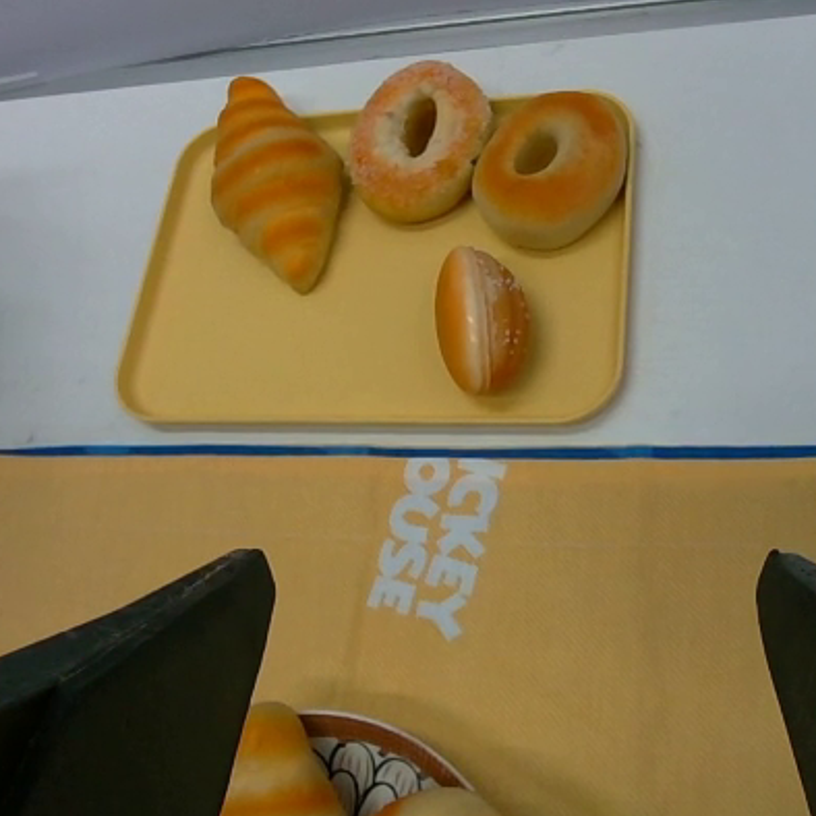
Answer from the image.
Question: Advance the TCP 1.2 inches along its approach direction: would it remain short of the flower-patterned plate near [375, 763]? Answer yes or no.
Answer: Yes

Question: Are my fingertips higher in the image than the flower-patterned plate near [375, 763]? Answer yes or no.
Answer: Yes

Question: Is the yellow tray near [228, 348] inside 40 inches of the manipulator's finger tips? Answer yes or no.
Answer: Yes

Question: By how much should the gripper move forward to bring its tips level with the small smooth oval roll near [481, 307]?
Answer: 9.6 inches

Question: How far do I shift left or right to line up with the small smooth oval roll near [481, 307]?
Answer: 0.6 inches to the left

